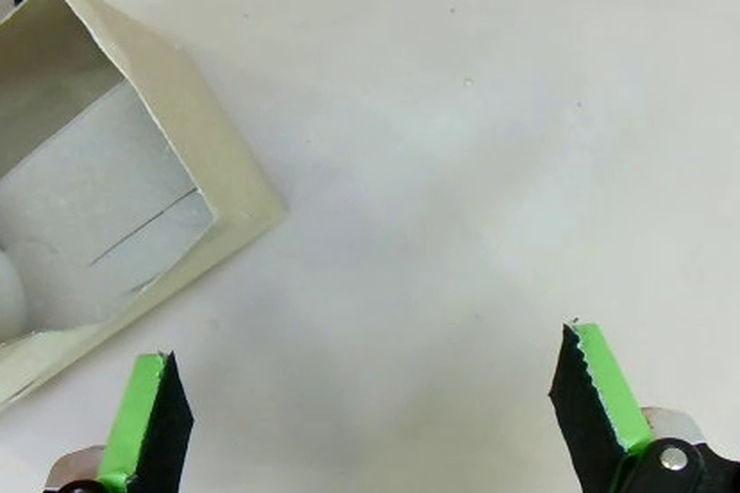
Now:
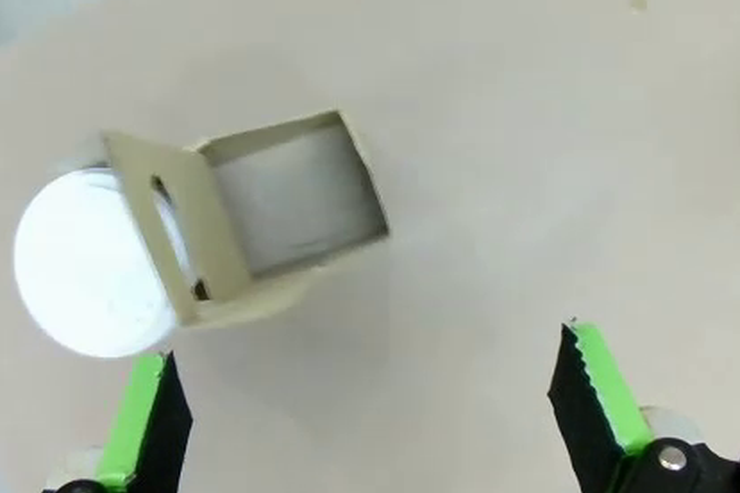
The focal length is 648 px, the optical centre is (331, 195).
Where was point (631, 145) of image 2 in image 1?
out of view
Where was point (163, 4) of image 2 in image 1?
out of view
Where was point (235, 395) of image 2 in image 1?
out of view
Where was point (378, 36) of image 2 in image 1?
out of view
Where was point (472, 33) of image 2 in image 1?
out of view
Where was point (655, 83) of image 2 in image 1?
out of view
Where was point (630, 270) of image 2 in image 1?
out of view
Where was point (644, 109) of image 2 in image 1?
out of view
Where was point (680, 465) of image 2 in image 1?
on the gripper
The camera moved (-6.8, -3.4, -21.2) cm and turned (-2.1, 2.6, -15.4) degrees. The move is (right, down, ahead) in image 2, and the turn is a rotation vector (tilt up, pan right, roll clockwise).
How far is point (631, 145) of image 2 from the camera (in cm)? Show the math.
Same point in image 1: out of view, so can't triangulate
Estimated depth ≈ 44.1 cm
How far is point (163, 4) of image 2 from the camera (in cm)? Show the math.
Same point in image 1: out of view, so can't triangulate
Estimated depth ≈ 47.1 cm
